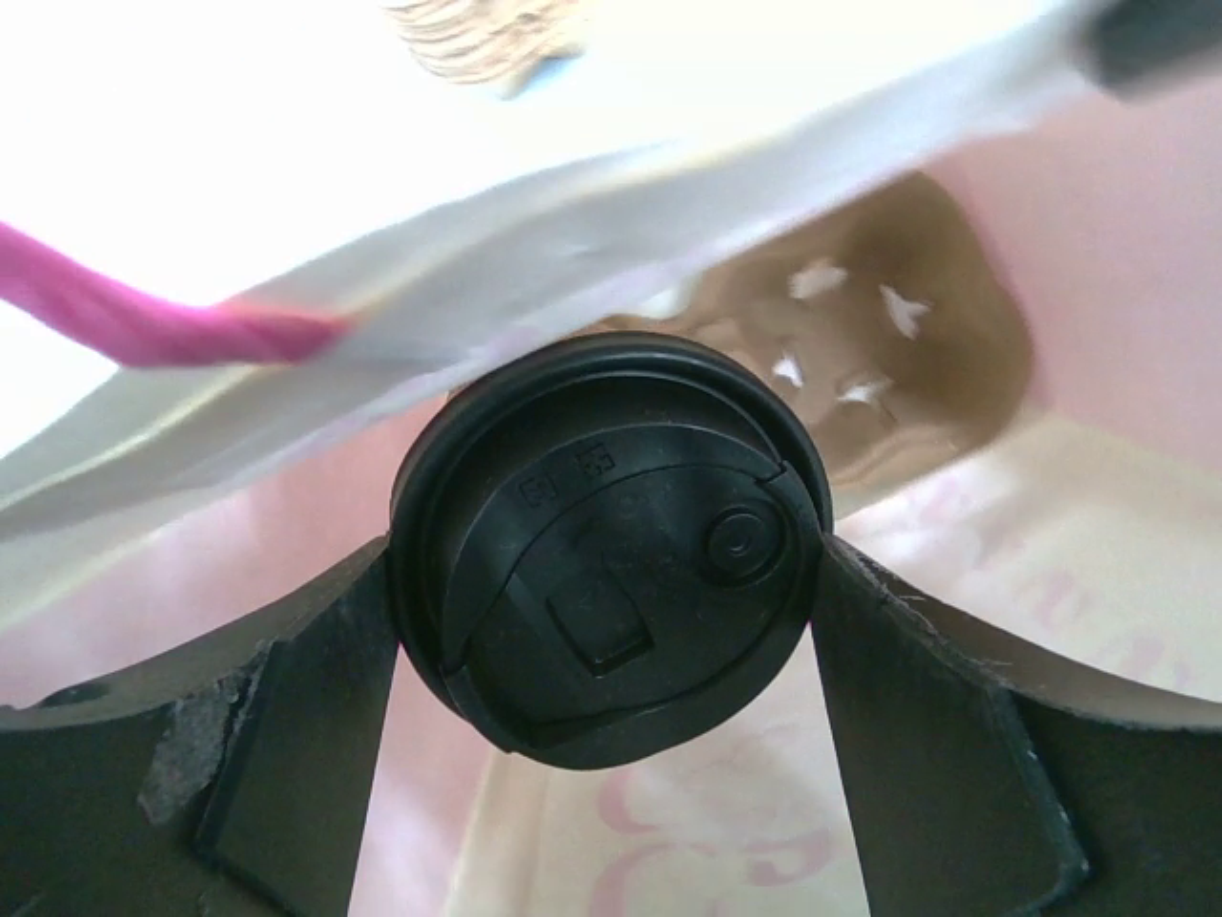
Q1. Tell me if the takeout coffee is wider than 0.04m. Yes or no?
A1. Yes.

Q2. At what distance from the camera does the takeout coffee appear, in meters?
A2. 0.133m.

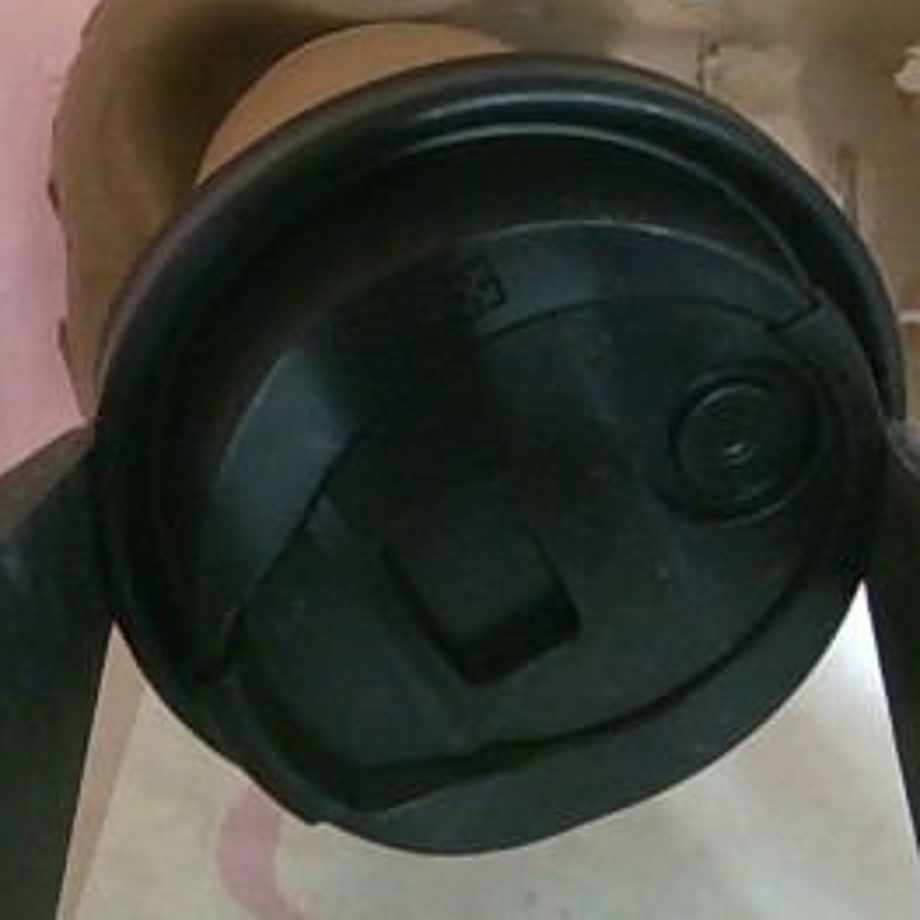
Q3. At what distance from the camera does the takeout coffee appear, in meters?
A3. 0.133m.

